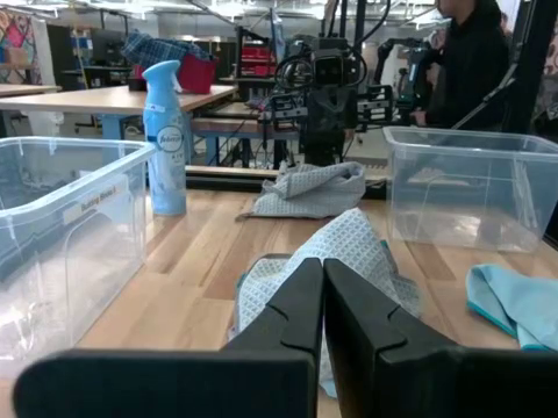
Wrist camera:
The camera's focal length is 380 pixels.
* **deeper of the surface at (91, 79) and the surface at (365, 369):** surface at (91, 79)
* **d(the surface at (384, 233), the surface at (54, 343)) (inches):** 18
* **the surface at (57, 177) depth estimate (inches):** 19
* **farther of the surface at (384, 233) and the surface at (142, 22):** surface at (142, 22)
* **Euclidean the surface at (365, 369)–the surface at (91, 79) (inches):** 195
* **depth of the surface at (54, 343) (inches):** 12
